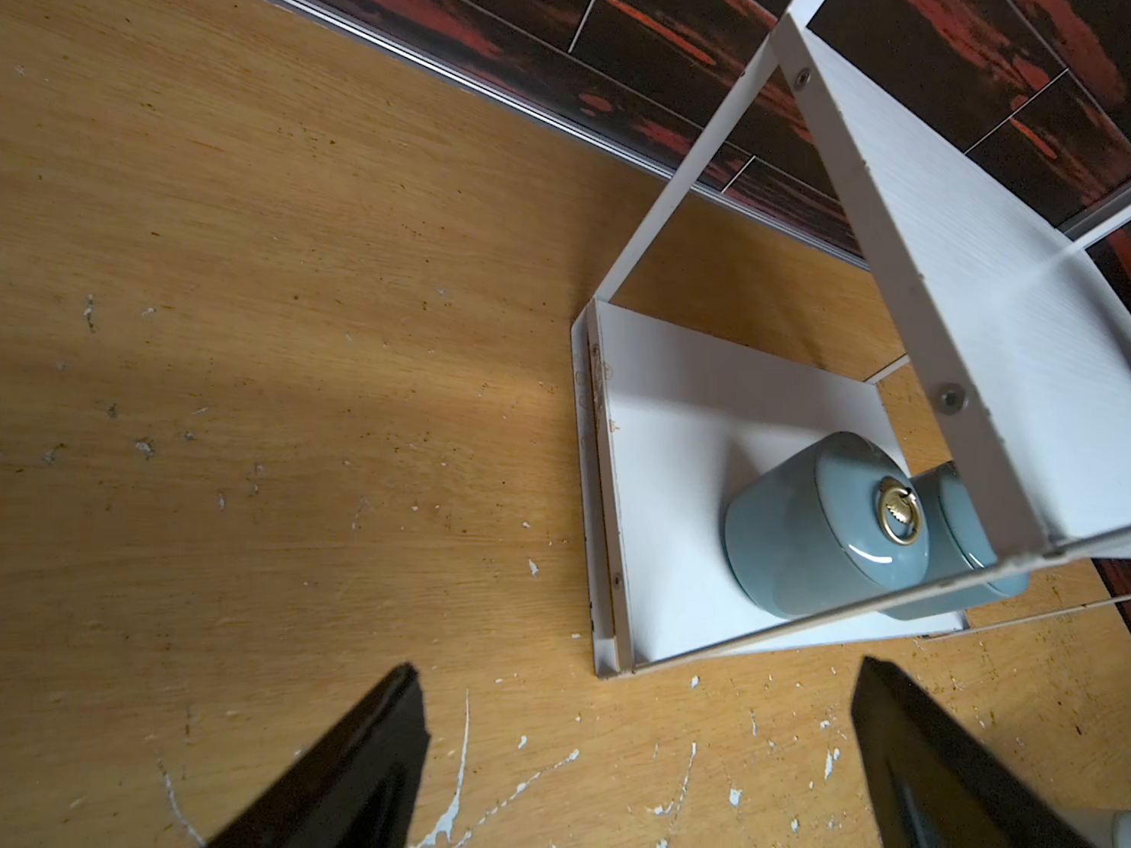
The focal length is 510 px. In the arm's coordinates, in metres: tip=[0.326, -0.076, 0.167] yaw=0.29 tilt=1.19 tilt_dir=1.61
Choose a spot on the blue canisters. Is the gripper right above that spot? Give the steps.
Blue canisters: pixel (795, 545)
Spot straight below the gripper: (425, 751)
Gap right in the image ≈ 0.130 m
Gap up in the image ≈ 0.075 m
Image right, in the arm's axes = (cos(yaw), sin(yaw)) = (cos(0.29), sin(0.29)) = (0.958, 0.286)
Image up, in the arm's axes = (-sin(yaw), cos(yaw)) = (-0.286, 0.958)
Move = gap right * image right + gap up * image up = 0.130 * (0.958, 0.286) + 0.075 * (-0.286, 0.958) = (0.103, 0.109) m
Goal = tip + move = (0.326, -0.076) + (0.103, 0.109) = (0.429, 0.033) m
Length of the move = sqrt(0.103^2 + 0.109^2) = 0.150 m
Lined up (within 0.02 m)? 0.150 >= 0.02, so no
